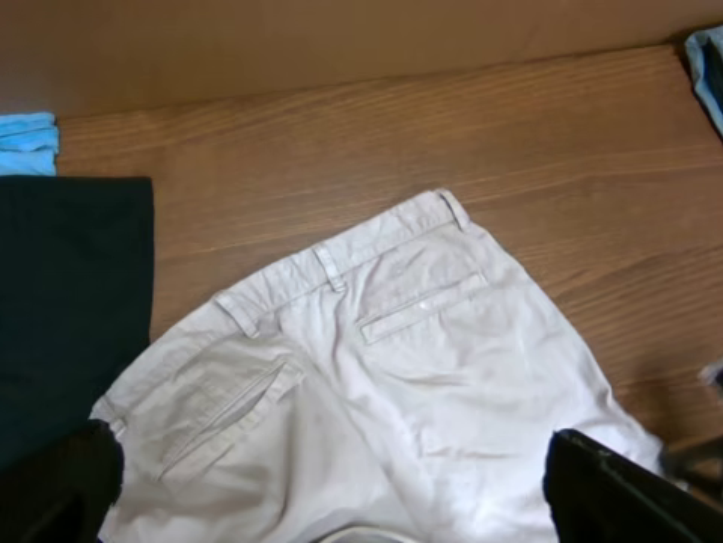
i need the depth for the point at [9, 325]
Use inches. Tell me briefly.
The range from the camera to the point at [9, 325] is 16.2 in.
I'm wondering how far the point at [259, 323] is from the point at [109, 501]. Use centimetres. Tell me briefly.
Measured point to point, the point at [109, 501] and the point at [259, 323] are 37.9 cm apart.
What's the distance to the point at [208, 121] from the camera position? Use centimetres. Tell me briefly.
Looking through the camera, the point at [208, 121] is about 50.9 cm away.
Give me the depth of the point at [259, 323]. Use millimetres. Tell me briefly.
The point at [259, 323] has a depth from the camera of 464 mm.
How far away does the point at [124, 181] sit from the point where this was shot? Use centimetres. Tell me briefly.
The z-distance from the camera to the point at [124, 181] is 46.7 cm.
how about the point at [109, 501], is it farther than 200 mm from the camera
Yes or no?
no
